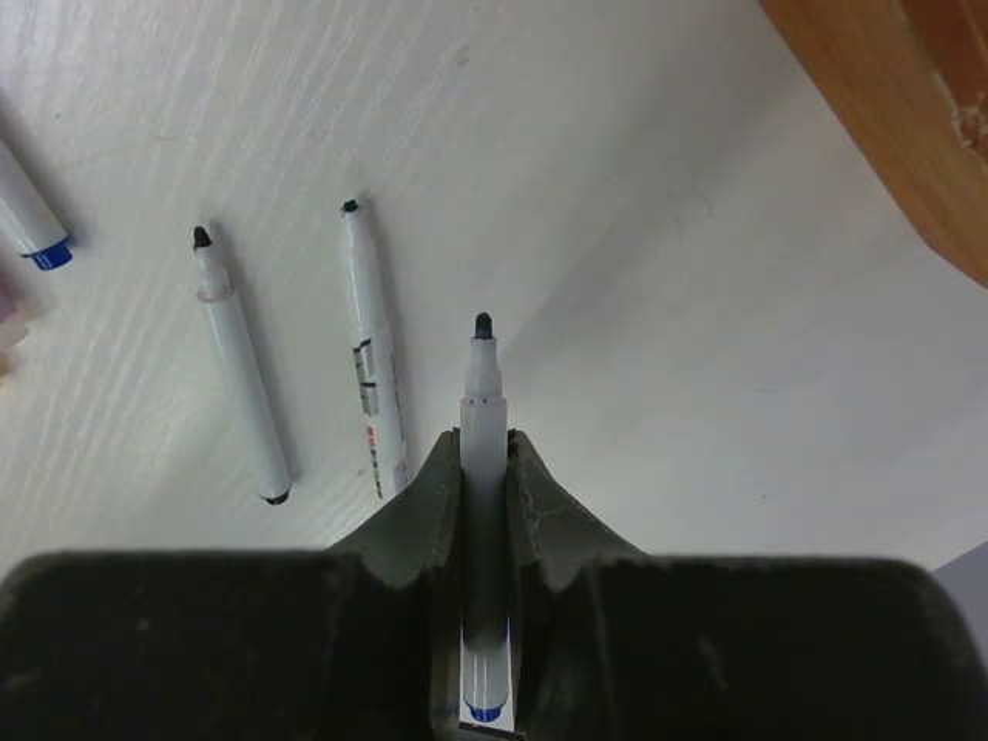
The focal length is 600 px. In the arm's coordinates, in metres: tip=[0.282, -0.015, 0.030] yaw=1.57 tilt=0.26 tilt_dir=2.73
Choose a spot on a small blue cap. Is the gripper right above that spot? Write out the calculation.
Small blue cap: pixel (56, 255)
Where the gripper would land: (486, 440)
Offset right in the picture ~ -0.090 m
Offset up in the picture ~ 0.047 m
Picture right, in the arm's axes = (cos(yaw), sin(yaw)) = (cos(1.57), sin(1.57)) = (0.001, 1.000)
Picture up, in the arm's axes = (-sin(yaw), cos(yaw)) = (-1.000, 0.001)
Move = offset right * picture right + offset up * picture up = -0.090 * (0.001, 1.000) + 0.047 * (-1.000, 0.001) = (-0.047, -0.090) m
Goal = tip + move = (0.282, -0.015) + (-0.047, -0.090) = (0.235, -0.105) m
Distance to move = sqrt((-0.047)**2 + (-0.090)**2) = 0.102 m
Lined up (within 0.02 m)? 0.102 >= 0.02, so no
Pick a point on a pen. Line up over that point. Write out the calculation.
Pen: pixel (238, 362)
Where the gripper would land: (486, 440)
Offset right in the picture ~ -0.060 m
Offset up in the picture ~ 0.016 m
Picture right, in the arm's axes = (cos(yaw), sin(yaw)) = (cos(1.57), sin(1.57)) = (0.001, 1.000)
Picture up, in the arm's axes = (-sin(yaw), cos(yaw)) = (-1.000, 0.001)
Move = offset right * picture right + offset up * picture up = -0.060 * (0.001, 1.000) + 0.016 * (-1.000, 0.001) = (-0.016, -0.060) m
Goal = tip + move = (0.282, -0.015) + (-0.016, -0.060) = (0.266, -0.075) m
Distance to move = sqrt((-0.016)**2 + (-0.060)**2) = 0.062 m
Lined up to begin with (within 0.02 m)? 0.062 >= 0.02, so no
